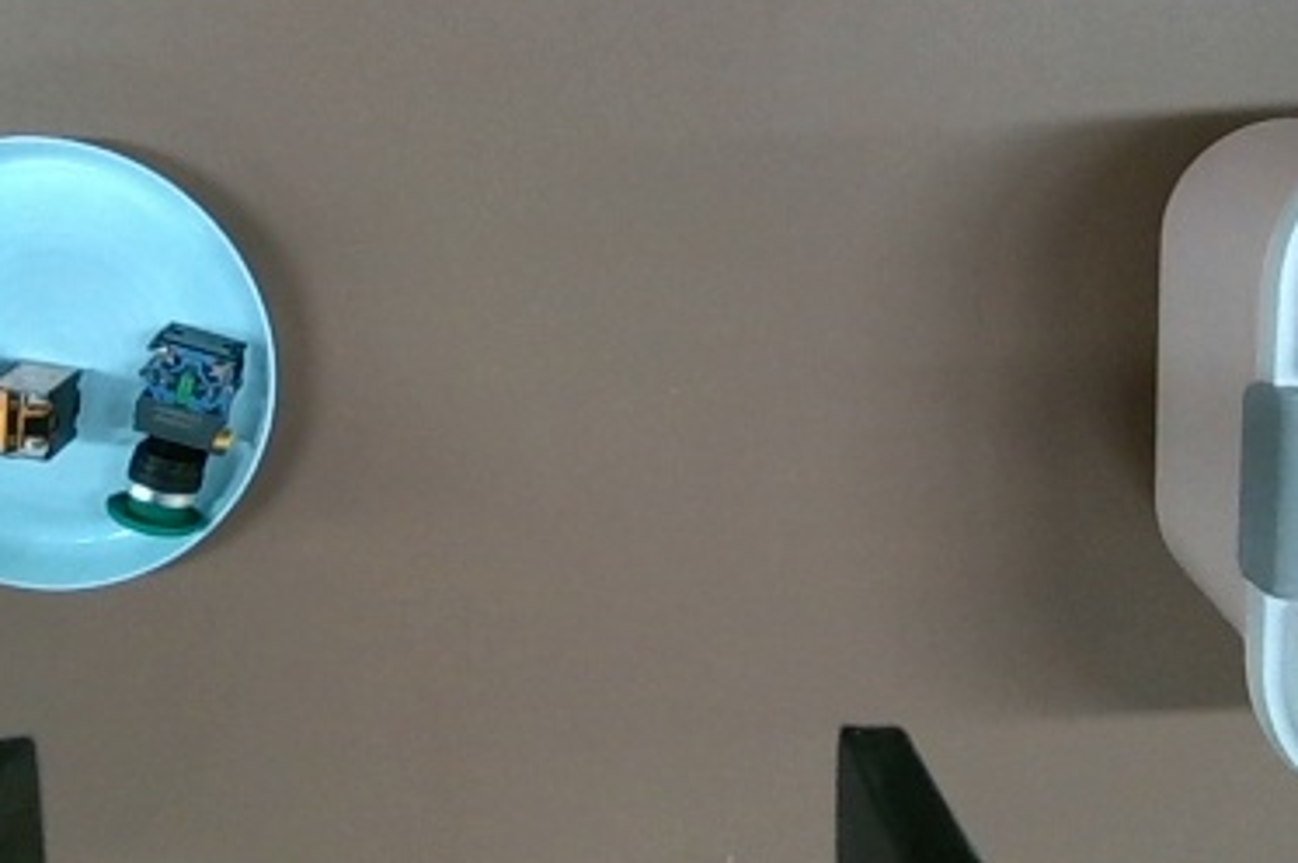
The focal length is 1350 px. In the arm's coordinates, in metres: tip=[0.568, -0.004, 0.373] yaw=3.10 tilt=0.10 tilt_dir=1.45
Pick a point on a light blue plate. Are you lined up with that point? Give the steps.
Light blue plate: at (22, 248)
Spot straight below the gripper: (514, 226)
Error right in the image ≈ -0.197 m
Error up in the image ≈ -0.005 m
Image right, in the arm's axes = (cos(yaw), sin(yaw)) = (cos(3.10), sin(3.10)) = (-0.999, 0.042)
Image up, in the arm's axes = (-sin(yaw), cos(yaw)) = (-0.042, -0.999)
Move = error right × image right + error up × image up = -0.197 × (-0.999, 0.042) + (-0.005) × (-0.042, -0.999) = (0.197, -0.003) m
Target = tip + move = (0.568, -0.004) + (0.197, -0.003) = (0.765, -0.007) m
Length of the move = √(0.197² + (-0.003)²) = 0.197 m
Lined up (within 0.02 m)? 0.197 ≥ 0.02, so no
